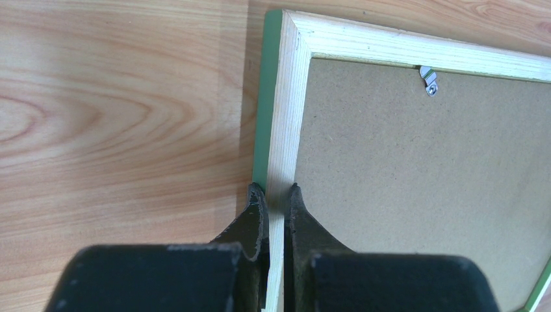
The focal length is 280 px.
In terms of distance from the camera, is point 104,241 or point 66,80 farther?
point 104,241

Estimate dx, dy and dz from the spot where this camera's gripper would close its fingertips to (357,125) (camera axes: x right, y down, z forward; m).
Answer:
(0.045, -0.037, 0.011)

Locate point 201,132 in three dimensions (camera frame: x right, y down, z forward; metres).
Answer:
(-0.037, -0.013, 0.132)

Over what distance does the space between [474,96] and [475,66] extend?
3.1 cm

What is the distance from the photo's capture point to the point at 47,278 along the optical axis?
12.7 centimetres

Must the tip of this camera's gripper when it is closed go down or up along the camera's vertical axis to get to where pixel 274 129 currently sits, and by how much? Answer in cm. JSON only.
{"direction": "up", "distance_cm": 3.1}

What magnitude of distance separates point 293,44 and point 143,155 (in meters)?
0.082

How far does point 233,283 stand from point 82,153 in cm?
11.5

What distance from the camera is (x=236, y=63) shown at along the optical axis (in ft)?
0.418

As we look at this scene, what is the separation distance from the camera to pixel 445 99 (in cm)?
18.0

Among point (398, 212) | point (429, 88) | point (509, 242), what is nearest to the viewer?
point (429, 88)

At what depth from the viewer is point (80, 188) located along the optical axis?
0.120 m

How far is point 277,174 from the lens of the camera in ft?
0.441

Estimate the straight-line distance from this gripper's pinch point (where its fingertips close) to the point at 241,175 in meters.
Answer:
0.021

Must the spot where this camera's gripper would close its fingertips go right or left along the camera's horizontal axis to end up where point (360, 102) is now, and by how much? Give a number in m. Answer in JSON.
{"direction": "right", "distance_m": 0.046}

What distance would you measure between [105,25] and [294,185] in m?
0.101

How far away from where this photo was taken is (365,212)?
0.619ft

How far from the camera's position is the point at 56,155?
4.40 inches

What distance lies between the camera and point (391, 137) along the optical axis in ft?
0.569

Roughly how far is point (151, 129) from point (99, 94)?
2.3 cm

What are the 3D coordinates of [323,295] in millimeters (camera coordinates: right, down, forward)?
(5, 16, 33)

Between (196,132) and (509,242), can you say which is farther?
(509,242)

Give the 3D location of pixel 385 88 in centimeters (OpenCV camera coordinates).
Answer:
(5.9, -4.0, 15.8)

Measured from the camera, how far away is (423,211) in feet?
0.702

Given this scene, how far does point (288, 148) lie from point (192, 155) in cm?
4.6

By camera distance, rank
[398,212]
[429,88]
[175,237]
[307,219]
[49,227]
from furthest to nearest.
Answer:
[398,212], [429,88], [175,237], [49,227], [307,219]

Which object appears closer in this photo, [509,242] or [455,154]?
[455,154]
